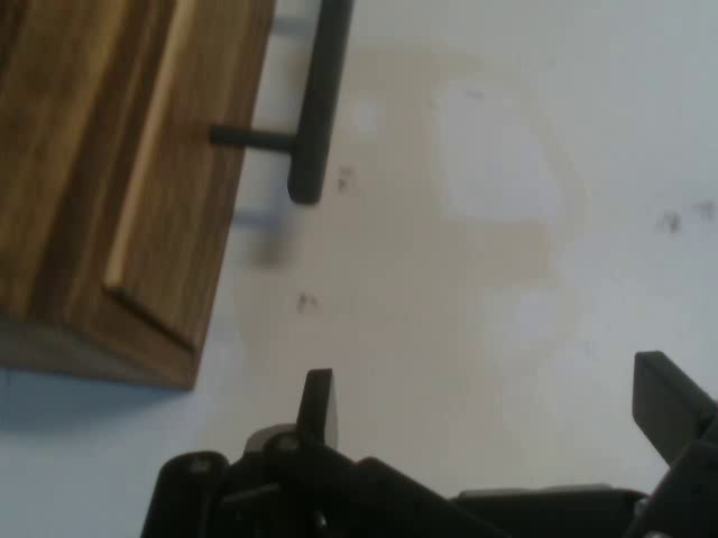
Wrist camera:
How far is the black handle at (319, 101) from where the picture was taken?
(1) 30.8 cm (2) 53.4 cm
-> (1)
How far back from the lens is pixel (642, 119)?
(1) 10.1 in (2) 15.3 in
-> (2)
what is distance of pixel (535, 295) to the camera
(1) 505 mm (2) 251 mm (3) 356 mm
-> (3)
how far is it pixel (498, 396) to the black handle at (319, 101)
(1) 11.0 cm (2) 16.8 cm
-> (2)
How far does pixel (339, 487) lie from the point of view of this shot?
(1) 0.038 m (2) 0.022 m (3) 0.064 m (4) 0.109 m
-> (4)
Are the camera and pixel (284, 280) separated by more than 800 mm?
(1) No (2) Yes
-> (1)
